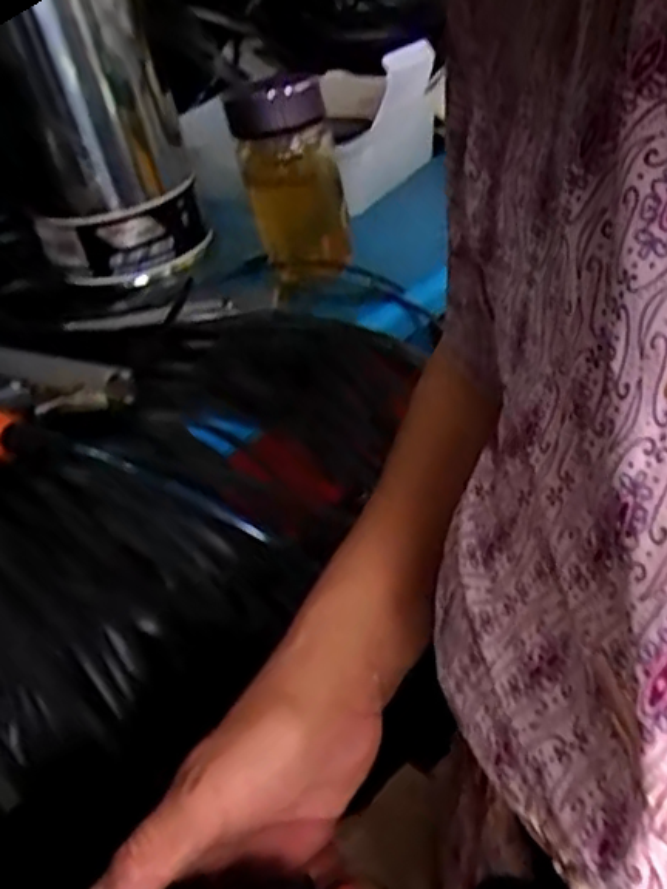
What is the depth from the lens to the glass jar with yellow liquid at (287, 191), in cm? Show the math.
Opposite edges: (268, 78), (318, 277)
Actual span parallel to the image plane ≈ 16.9 cm
Span in pixels = √((318 − 268)² + (277 − 78)²) = 205 px
Focal length ≈ 870 px
Distance from the camera = focal length × actual span / span in pixels = 870 × 16.9 / 205 = 71.7 cm
